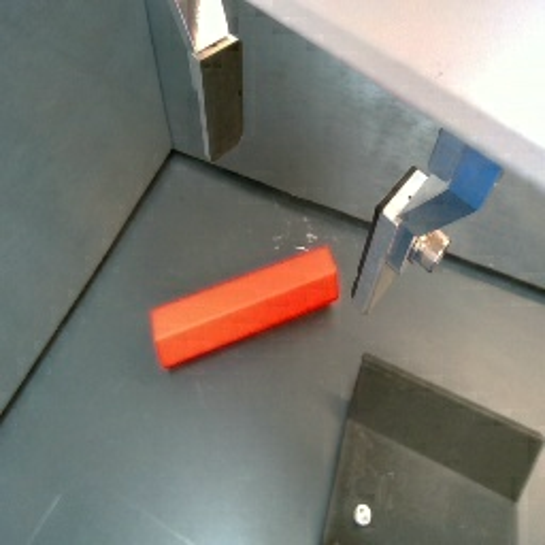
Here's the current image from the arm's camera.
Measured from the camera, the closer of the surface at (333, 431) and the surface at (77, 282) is the surface at (333, 431).
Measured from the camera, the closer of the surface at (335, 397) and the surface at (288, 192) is the surface at (335, 397).
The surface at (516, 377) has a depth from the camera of 10.6 inches.
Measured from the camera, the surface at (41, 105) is 11.6 inches away.
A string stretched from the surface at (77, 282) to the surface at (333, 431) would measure 9.6 inches.
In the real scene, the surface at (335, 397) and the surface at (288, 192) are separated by 6.5 inches, point to point.
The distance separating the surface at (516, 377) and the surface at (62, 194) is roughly 16.1 inches.
